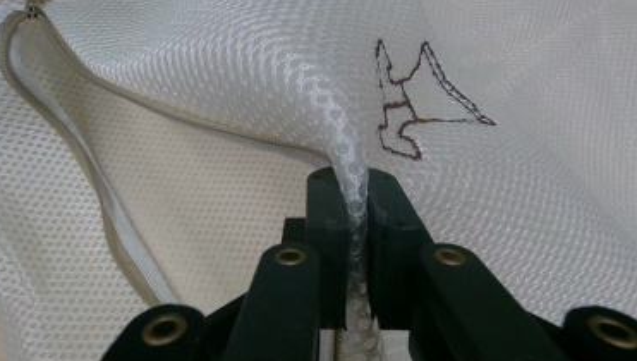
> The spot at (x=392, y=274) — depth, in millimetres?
77 mm.
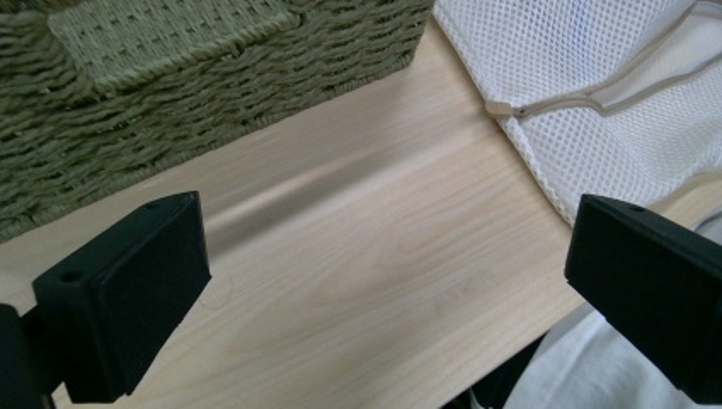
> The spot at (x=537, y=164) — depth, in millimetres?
224 mm.
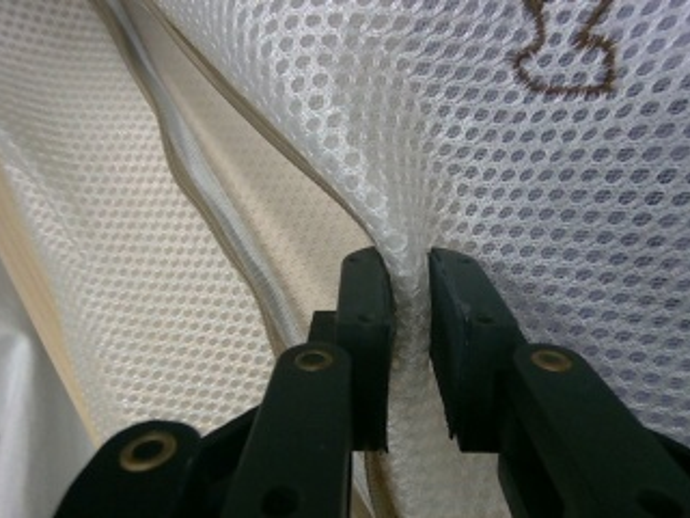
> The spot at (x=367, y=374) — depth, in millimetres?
78 mm.
